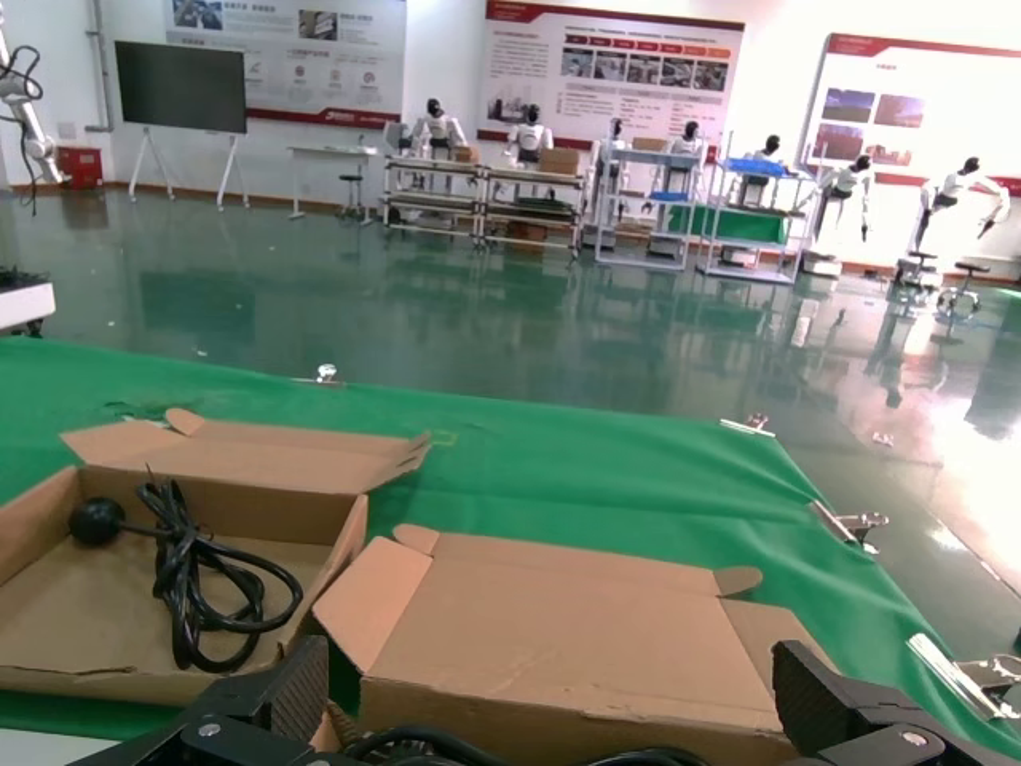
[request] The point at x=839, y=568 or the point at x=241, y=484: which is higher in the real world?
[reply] the point at x=241, y=484
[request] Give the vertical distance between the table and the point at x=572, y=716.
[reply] roughly 0.045 m
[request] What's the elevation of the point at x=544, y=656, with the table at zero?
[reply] roughly 0.037 m
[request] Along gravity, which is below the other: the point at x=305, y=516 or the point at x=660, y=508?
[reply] the point at x=660, y=508
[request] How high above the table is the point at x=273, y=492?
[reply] roughly 0.042 m
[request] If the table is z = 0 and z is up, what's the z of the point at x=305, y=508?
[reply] roughly 0.031 m
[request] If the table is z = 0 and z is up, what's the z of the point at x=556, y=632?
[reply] roughly 0.031 m
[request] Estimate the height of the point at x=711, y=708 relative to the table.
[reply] roughly 0.046 m
